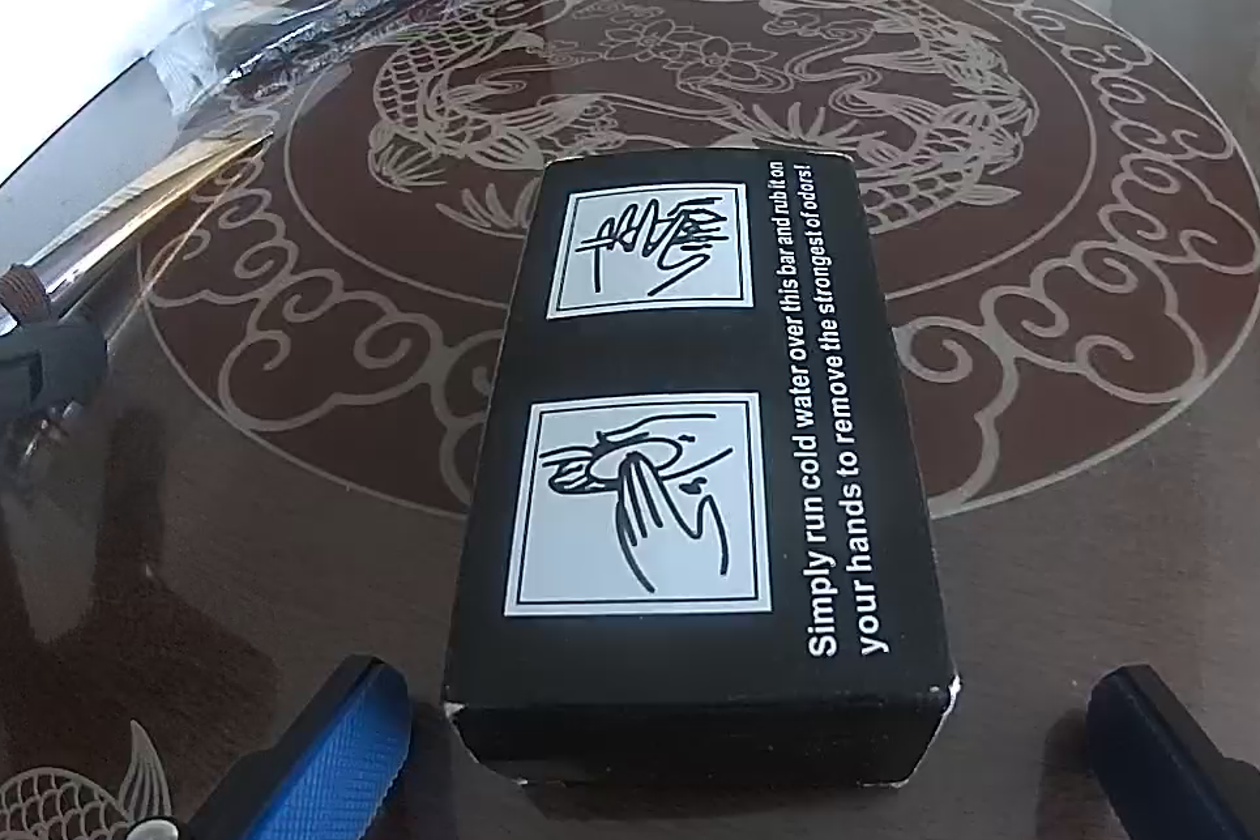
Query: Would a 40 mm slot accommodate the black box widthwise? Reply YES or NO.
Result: NO
